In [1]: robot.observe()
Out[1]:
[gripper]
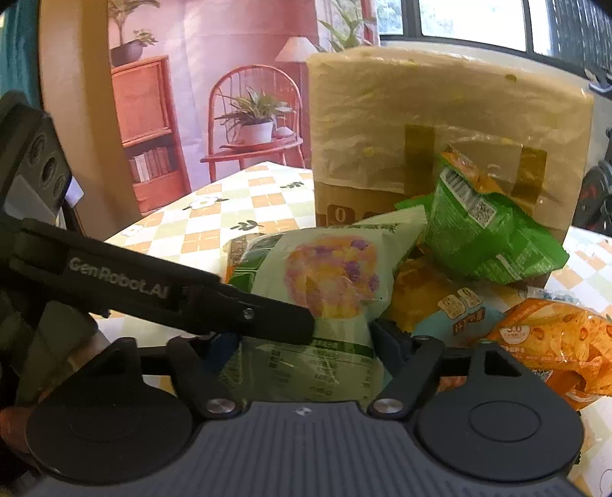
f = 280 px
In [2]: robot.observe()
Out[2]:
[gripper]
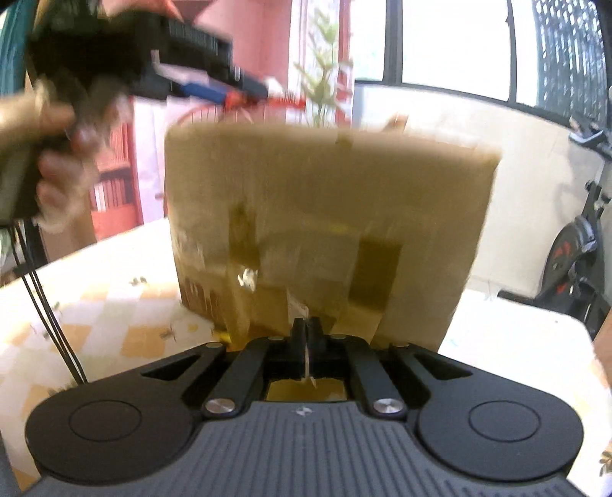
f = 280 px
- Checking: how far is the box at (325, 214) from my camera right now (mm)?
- 190 millimetres
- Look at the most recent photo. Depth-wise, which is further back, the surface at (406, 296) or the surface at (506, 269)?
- the surface at (506, 269)
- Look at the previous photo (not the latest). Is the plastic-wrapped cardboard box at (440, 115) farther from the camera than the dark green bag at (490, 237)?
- yes
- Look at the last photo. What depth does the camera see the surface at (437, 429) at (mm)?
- 45 millimetres
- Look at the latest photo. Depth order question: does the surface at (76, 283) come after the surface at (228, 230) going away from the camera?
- yes
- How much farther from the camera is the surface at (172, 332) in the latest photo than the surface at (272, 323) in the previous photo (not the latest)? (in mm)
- 179 millimetres
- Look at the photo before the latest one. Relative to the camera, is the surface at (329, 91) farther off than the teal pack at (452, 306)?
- yes
